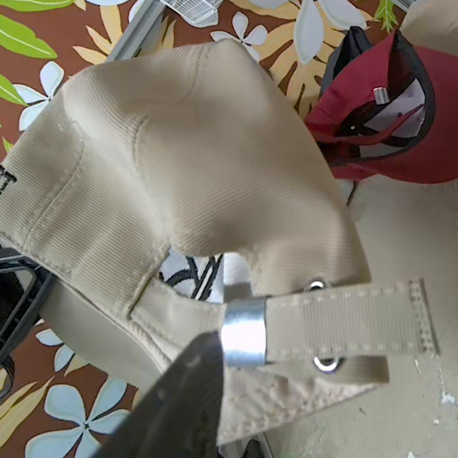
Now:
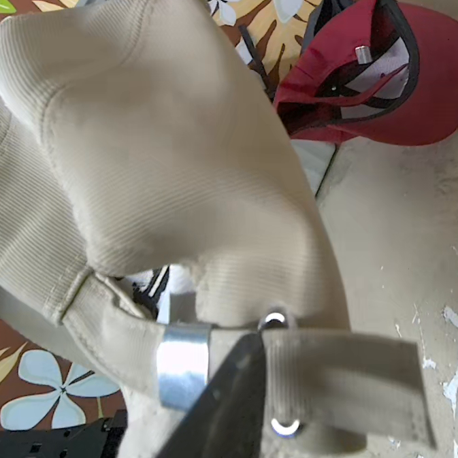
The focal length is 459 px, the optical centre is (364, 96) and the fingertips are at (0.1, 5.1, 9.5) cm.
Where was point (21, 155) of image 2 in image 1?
[92, 180]
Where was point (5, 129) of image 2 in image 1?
[78, 160]
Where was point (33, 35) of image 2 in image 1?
[113, 78]
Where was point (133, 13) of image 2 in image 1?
[190, 59]
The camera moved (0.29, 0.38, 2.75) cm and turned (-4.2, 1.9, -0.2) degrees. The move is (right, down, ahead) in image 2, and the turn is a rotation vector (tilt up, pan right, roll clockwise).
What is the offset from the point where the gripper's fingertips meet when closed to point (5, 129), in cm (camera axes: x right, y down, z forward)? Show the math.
Match in image 1: (78, 160)
Lens distortion: small
Without the rotation = (78, 160) rotated by (4.2, -1.9, 0.2) degrees = (59, 126)
Parallax in x = 59 − 5 = 54 px
Pixels from centre = 59 − 364 = -305 px
Depth = (focal length × move right − pixels from centre × move ahead) ÷ parallax = (459 × 0.29 − (-305) × 2.75) ÷ 54 = (133.11 − (-838.75)) ÷ 54 = 971.86 ÷ 54 = 18.0 cm
Right of the camera = (x − centre x) × depth ÷ focal length = (5 − 364) × 18.0 ÷ 459 = -14.1 cm
Down from the camera = (y − centre y) × depth ÷ focal length = (129 − 96) × 18.0 ÷ 459 = 1.3 cm
From the fingertips = (right, down, depth) − fingertips = (-14.1, 1.3, 18.0) − (0.1, 5.1, 9.5) = (-14.2, -3.8, 8.5) cm
Would closing now pinch that exact spot? no
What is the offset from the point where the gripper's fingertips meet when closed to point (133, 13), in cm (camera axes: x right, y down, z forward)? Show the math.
Match in image 1: (190, 59)
Lens distortion: small
Without the rotation = (190, 59) rotated by (4.2, -1.9, 0.2) degrees = (171, 23)
Parallax in x = 171 − 133 = 38 px
Pixels from centre = 171 − 364 = -193 px
Depth = (focal length × move right − pixels from centre × move ahead) ÷ parallax = (459 × 0.29 − (-193) × 2.75) ÷ 38 = (133.11 − (-530.75)) ÷ 38 = 663.86 ÷ 38 = 17.5 cm
Right of the camera ≈ -8.8 cm
Down from the camera ≈ -3.0 cm
From the fingertips = (right, down, depth) − fingertips = (-8.8, -3.0, 17.5) − (0.1, 5.1, 9.5) = (-8.9, -8.1, 8.0) cm
Would closing now pinch that exact spot? no
